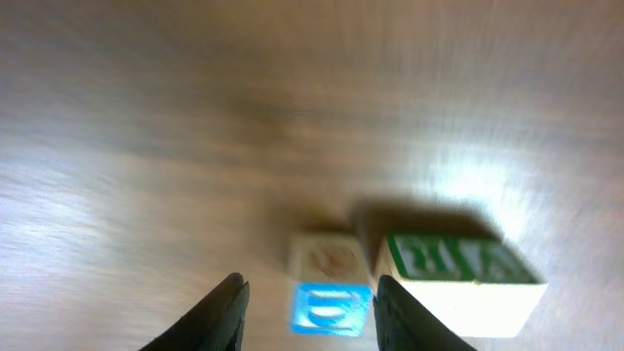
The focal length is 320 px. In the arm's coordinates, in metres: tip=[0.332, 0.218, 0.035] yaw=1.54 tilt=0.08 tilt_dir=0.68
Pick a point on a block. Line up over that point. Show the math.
Block: pixel (332, 292)
Going straight down, the gripper lands at: (304, 211)
Gap right in the picture: about 0.009 m
Gap up in the picture: about -0.016 m
Picture right, in the arm's axes = (cos(yaw), sin(yaw)) = (cos(1.54), sin(1.54)) = (0.031, 1.000)
Picture up, in the arm's axes = (-sin(yaw), cos(yaw)) = (-1.000, 0.031)
Move = gap right * picture right + gap up * picture up = 0.009 * (0.031, 1.000) + (-0.016) * (-1.000, 0.031) = (0.016, 0.009) m
Target = tip + move = (0.332, 0.218) + (0.016, 0.009) = (0.348, 0.227) m
Length of the move = sqrt(0.016^2 + 0.009^2) = 0.018 m
Lined up to begin with (within 0.02 m)? 0.018 < 0.02, so yes
